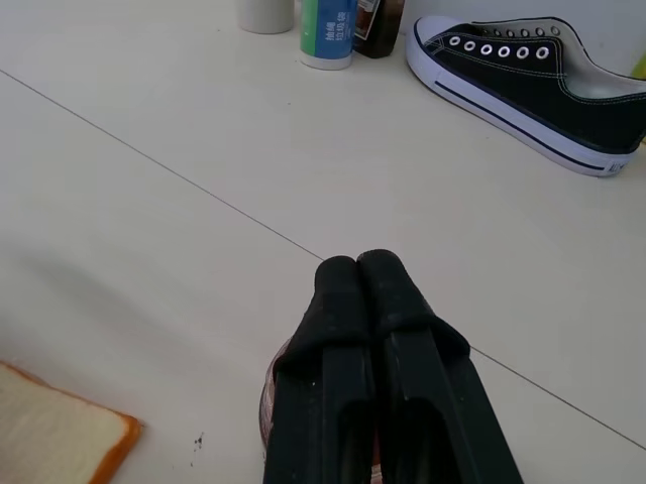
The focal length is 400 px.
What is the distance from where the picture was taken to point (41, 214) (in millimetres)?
270

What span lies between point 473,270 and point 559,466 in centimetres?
11.8

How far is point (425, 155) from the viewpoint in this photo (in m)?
0.351

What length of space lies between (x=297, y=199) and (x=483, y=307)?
0.148 m

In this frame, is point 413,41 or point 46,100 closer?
point 46,100

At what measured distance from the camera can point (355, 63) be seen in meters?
0.461

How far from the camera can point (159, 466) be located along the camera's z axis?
17.6cm

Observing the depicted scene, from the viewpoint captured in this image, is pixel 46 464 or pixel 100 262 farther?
pixel 100 262

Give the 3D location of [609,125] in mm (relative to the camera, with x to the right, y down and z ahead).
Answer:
(241, -98, 329)

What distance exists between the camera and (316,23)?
1.335ft

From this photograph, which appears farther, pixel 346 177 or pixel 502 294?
pixel 346 177

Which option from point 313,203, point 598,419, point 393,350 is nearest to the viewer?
point 393,350

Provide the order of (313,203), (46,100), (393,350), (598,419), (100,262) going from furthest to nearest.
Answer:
(46,100) → (313,203) → (100,262) → (598,419) → (393,350)

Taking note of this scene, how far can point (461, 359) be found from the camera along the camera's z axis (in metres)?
0.068

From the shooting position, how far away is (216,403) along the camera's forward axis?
0.197 metres

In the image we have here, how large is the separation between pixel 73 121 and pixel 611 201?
463mm

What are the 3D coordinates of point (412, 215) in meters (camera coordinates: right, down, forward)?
(0.070, -0.021, 0.298)

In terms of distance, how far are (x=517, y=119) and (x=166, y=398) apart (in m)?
0.369

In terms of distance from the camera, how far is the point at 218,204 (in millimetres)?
289

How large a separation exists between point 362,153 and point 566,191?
175 millimetres

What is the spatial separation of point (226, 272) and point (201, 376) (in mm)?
67

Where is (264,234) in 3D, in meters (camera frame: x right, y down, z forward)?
(-0.036, -0.006, 0.273)

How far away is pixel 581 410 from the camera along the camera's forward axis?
8.24 inches
